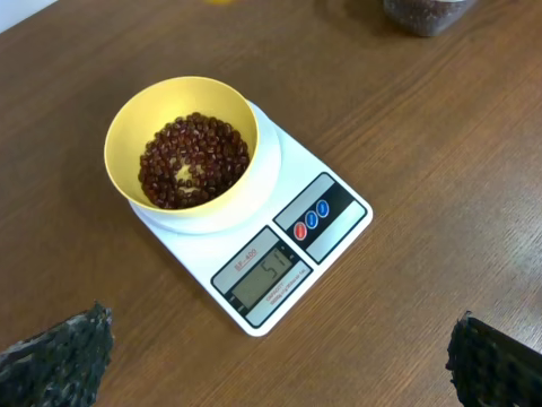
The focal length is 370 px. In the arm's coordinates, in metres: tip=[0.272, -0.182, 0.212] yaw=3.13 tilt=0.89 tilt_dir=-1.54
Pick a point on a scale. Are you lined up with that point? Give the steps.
Scale: at (256, 261)
Where the gripper would land if lowered straight down: (296, 360)
Error right in the image: about -0.033 m
Error up in the image: about 0.076 m
Image right, in the arm's axes = (cos(yaw), sin(yaw)) = (cos(3.13), sin(3.13)) = (-1.000, 0.012)
Image up, in the arm's axes = (-sin(yaw), cos(yaw)) = (-0.012, -1.000)
Move = error right * image right + error up * image up = -0.033 * (-1.000, 0.012) + 0.076 * (-0.012, -1.000) = (0.032, -0.076) m
Target = tip + move = (0.272, -0.182) + (0.032, -0.076) = (0.304, -0.258) m
Distance to move = sqrt(0.032^2 + (-0.076)^2) = 0.082 m
Lined up (within 0.02 m)? 0.082 >= 0.02, so no
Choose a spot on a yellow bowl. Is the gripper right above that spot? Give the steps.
Yellow bowl: at (184, 95)
Where the gripper would land if lowered straight down: (296, 360)
Error right in the image: about -0.095 m
Error up in the image: about 0.206 m
Image right, in the arm's axes = (cos(yaw), sin(yaw)) = (cos(3.13), sin(3.13)) = (-1.000, 0.012)
Image up, in the arm's axes = (-sin(yaw), cos(yaw)) = (-0.012, -1.000)
Move = error right * image right + error up * image up = -0.095 * (-1.000, 0.012) + 0.206 * (-0.012, -1.000) = (0.093, -0.207) m
Target = tip + move = (0.272, -0.182) + (0.093, -0.207) = (0.365, -0.389) m
Distance to move = sqrt(0.093^2 + (-0.207)^2) = 0.227 m
Lined up (within 0.02 m)? 0.227 >= 0.02, so no
